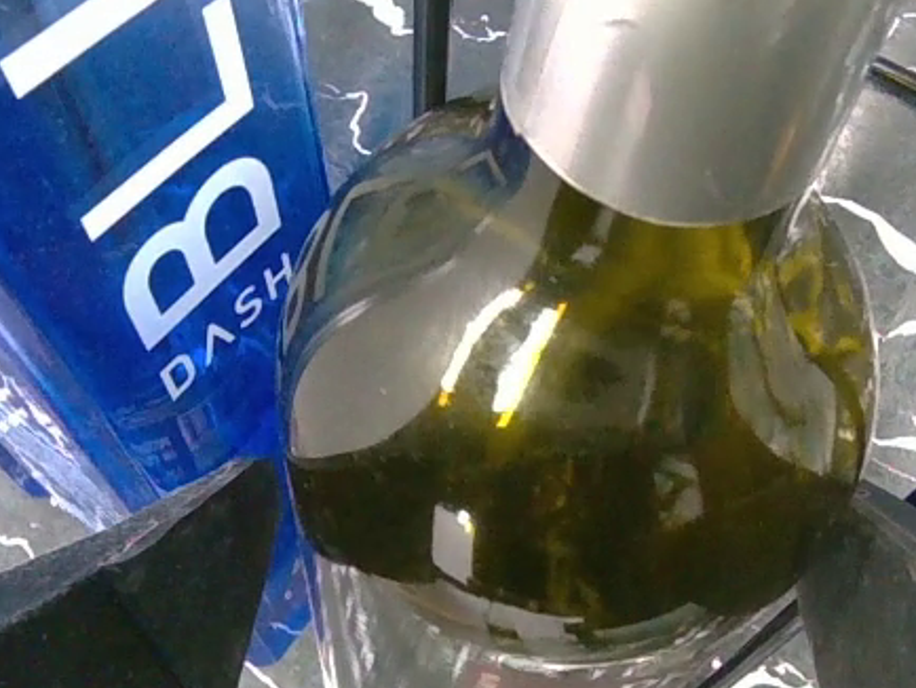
(1) Need the left-right offset of the bottle located at 581,340 wrt the fingertips. Give it in mm. A rough figure will do. Answer in JSON. Count right as positive.
Solution: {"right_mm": 11}
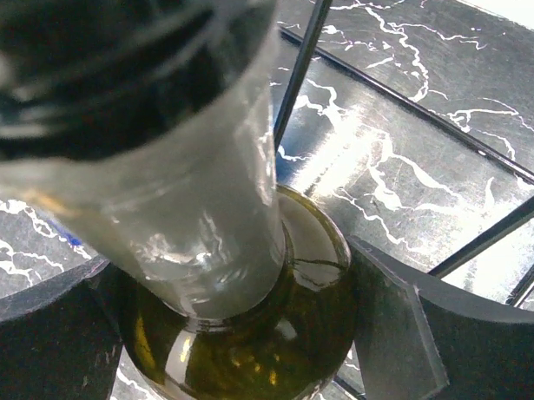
(2) Need the left-right offset of the bottle located at 147,176 wrt the fingertips. Give it in mm. A rough figure will do. Answer in JSON. Count right as positive.
Solution: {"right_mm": -7}
